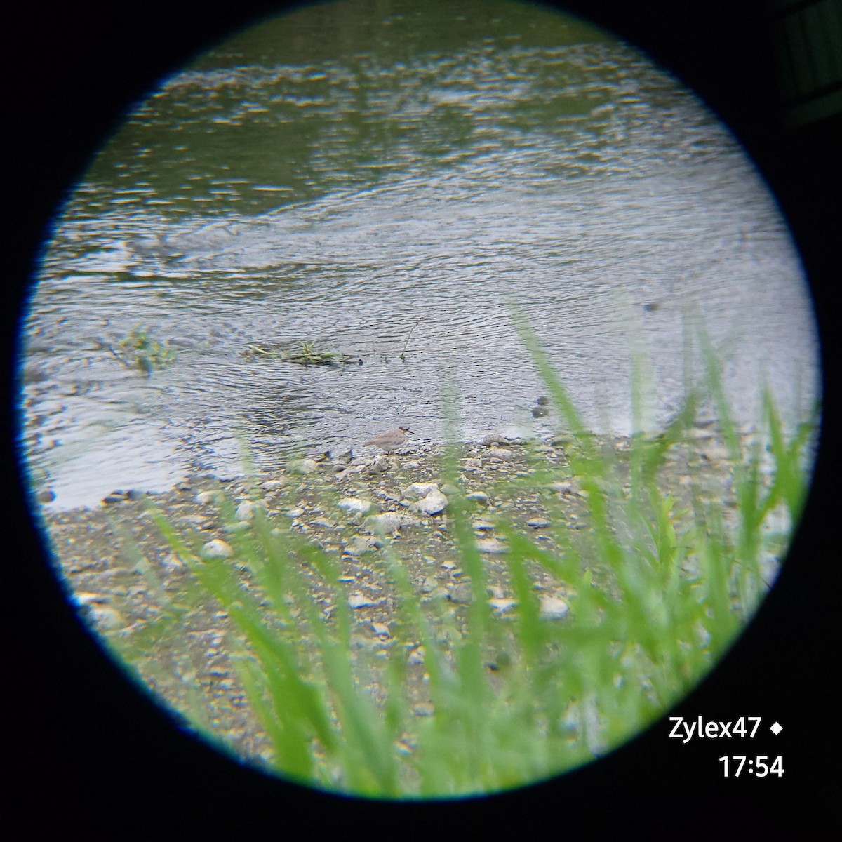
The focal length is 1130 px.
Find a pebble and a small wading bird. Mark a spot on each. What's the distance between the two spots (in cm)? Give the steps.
Pebble: at (387, 522), depth ≈ 304.8 cm
Small wading bird: at (389, 438), depth ≈ 340.5 cm
Difference across the image ≈ 21.9 cm
Depth difference = 340.5 - 304.8 = 35.7 cm
Total distance = √(difference across the image² + depth difference²) = √(21.9² + 35.7²) = 41.9 cm
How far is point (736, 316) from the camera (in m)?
3.716
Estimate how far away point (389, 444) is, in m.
3.379
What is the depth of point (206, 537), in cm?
303.0
